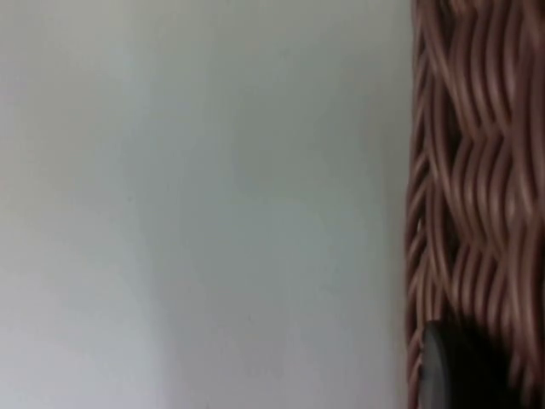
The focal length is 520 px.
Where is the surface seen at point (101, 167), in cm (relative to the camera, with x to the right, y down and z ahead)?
(-6.6, -1.8, 20.0)

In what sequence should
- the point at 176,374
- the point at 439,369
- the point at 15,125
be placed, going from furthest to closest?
the point at 176,374, the point at 15,125, the point at 439,369

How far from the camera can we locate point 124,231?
20.4cm

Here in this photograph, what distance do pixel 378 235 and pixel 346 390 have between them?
2.77 inches

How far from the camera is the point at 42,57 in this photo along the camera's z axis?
0.191 m

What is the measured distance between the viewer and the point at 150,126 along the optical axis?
0.203 metres

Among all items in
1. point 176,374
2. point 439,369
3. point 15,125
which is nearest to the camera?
point 439,369

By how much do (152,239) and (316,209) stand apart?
0.069 metres

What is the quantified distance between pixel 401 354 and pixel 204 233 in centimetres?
10.6

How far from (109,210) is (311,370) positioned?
10.8cm

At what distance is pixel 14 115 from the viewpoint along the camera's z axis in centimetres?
19.1

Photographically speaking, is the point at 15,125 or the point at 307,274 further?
the point at 307,274

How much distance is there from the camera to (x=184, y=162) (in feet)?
0.682

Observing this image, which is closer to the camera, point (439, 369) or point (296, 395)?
point (439, 369)

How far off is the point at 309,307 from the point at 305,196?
0.157 feet

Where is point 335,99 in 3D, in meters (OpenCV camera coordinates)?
(0.025, -0.048, 0.219)

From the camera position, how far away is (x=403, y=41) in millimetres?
211

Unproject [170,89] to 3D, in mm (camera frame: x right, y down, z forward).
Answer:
(-41, -49, 204)

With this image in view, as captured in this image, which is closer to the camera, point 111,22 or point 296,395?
point 111,22

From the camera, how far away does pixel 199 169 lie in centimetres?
21.0

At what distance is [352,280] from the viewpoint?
0.752 feet

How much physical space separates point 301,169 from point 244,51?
0.053 meters

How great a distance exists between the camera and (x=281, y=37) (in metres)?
0.214
